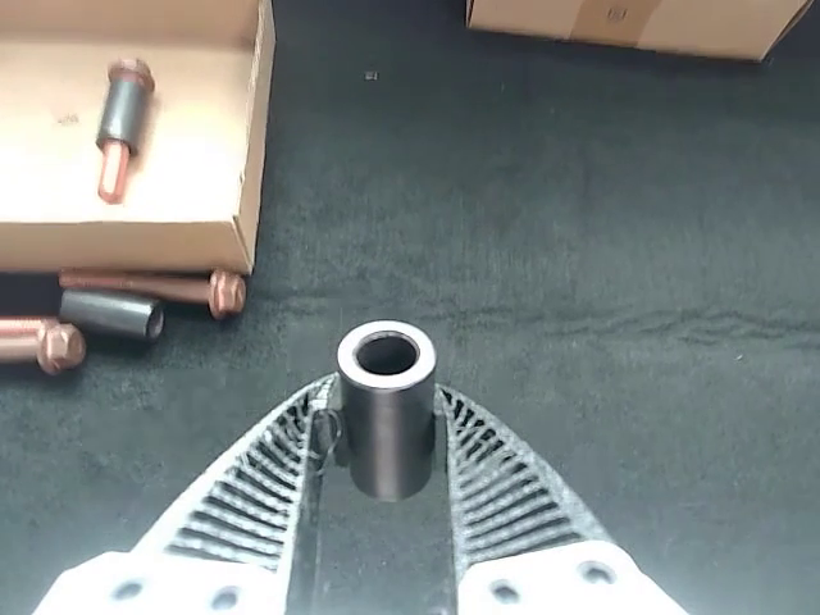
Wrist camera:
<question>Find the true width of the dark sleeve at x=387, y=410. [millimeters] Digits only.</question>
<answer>18</answer>
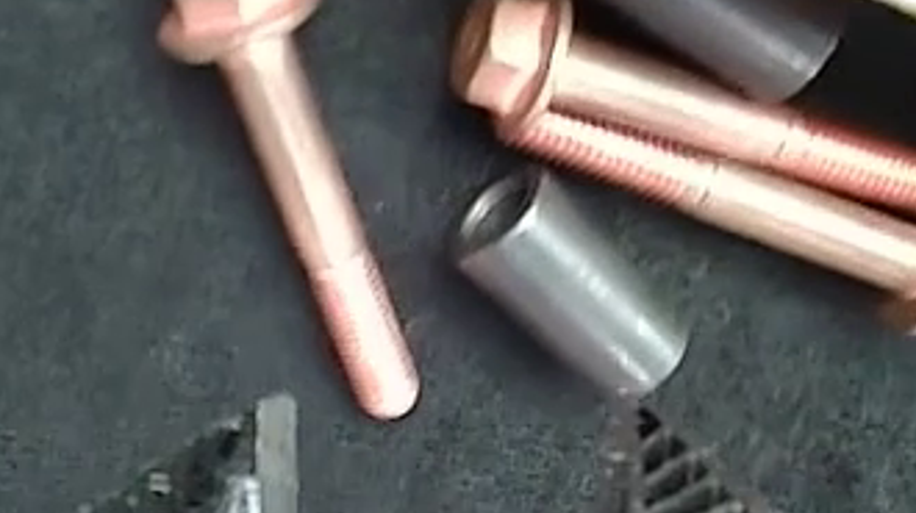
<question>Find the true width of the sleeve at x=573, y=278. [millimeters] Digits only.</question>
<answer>16</answer>
